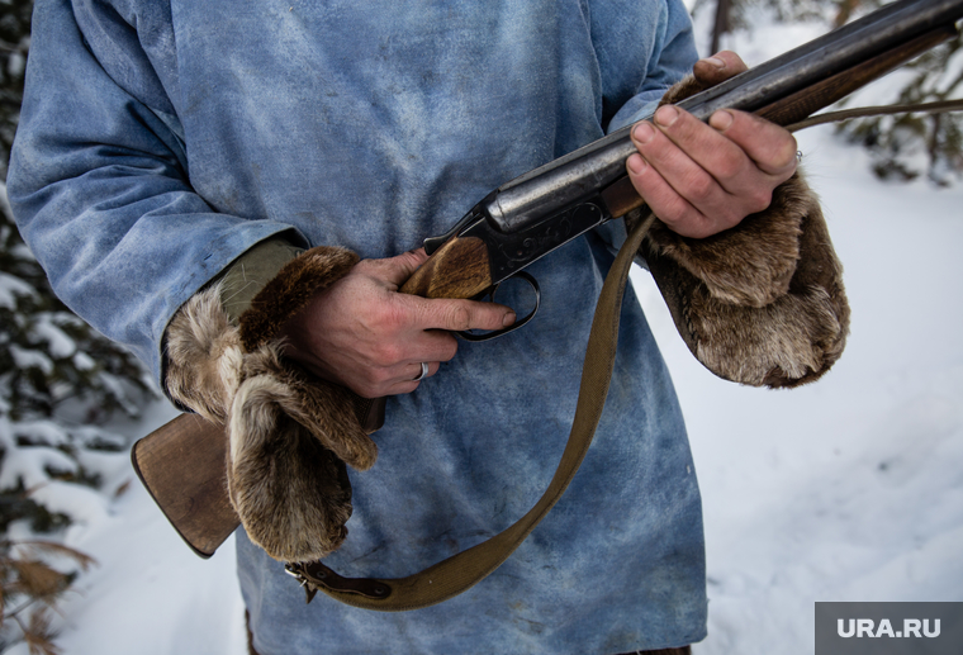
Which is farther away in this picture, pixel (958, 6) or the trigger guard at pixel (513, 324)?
The trigger guard at pixel (513, 324).
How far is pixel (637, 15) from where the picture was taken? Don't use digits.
Forty-six centimetres.
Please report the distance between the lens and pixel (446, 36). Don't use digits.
Forty-two centimetres.
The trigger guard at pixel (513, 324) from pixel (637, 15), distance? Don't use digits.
Twenty-five centimetres.
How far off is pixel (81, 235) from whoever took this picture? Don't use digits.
Forty-three centimetres.
